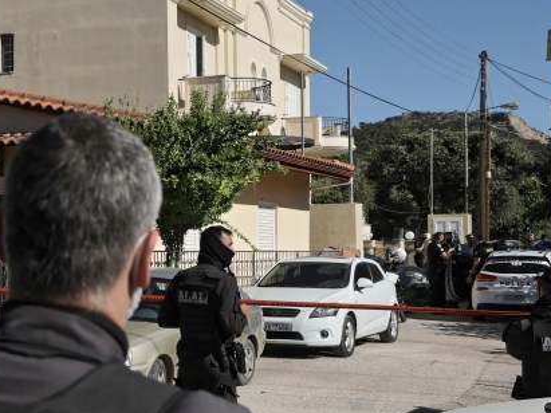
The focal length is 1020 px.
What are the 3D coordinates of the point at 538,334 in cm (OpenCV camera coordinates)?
(166, 82, 681)

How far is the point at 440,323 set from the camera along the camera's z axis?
849 inches

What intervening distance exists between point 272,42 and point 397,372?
25.0m

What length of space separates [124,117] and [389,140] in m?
49.9

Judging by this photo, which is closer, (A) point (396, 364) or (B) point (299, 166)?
(A) point (396, 364)

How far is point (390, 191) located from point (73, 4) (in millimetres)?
36390

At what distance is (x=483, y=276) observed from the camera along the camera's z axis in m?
20.9

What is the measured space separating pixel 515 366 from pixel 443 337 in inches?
160

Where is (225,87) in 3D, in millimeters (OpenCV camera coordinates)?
(-1481, -3513, 30421)

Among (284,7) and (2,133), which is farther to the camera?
(284,7)

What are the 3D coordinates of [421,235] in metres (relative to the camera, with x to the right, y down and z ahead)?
(8.48, 1.71, 61.99)

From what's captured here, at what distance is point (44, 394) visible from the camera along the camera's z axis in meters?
1.45

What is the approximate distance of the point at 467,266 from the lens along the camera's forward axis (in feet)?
81.1

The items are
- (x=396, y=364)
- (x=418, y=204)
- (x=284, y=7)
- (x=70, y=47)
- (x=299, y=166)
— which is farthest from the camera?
(x=418, y=204)

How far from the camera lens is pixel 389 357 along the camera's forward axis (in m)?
16.1

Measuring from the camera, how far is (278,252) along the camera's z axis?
26.7 meters

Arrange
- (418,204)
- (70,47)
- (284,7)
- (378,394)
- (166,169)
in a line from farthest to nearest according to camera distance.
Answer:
1. (418,204)
2. (284,7)
3. (70,47)
4. (166,169)
5. (378,394)

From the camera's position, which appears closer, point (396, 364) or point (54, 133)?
point (54, 133)

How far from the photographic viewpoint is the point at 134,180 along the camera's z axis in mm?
1684

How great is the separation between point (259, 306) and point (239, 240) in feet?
31.8

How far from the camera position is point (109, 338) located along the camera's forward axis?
158 cm

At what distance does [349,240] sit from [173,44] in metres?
9.68

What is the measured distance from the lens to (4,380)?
1.47 metres
